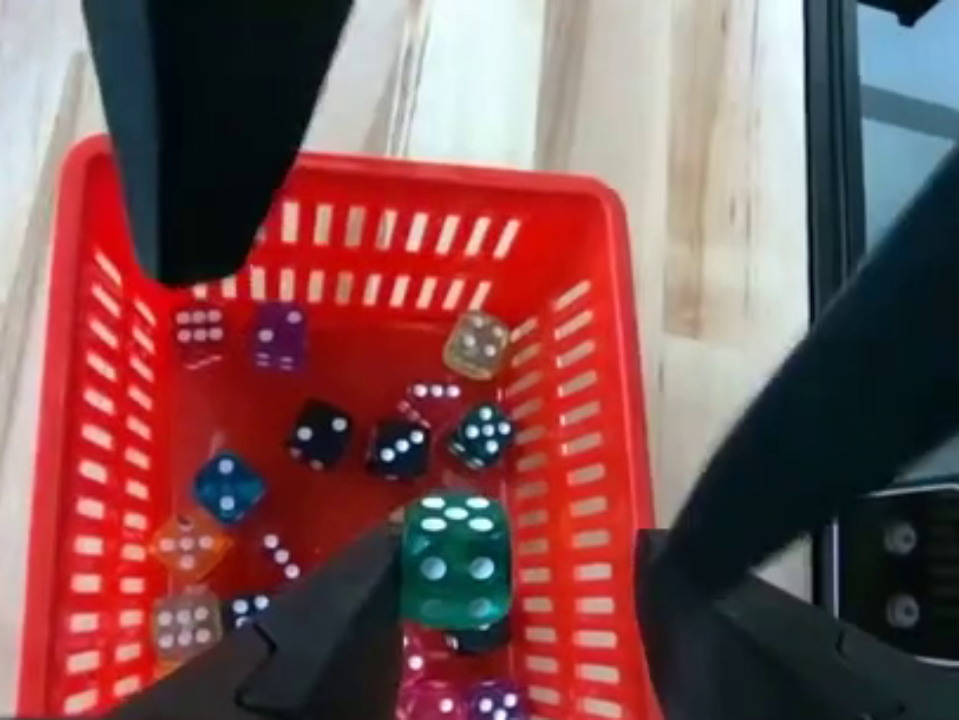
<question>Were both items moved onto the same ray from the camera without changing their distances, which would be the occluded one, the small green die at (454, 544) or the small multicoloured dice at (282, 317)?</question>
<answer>the small multicoloured dice</answer>
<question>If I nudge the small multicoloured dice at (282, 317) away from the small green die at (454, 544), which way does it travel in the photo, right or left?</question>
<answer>left</answer>
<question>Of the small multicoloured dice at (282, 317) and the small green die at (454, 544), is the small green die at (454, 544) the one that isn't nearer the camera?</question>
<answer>no</answer>
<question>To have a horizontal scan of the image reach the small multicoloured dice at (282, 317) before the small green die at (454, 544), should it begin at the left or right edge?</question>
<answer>left</answer>
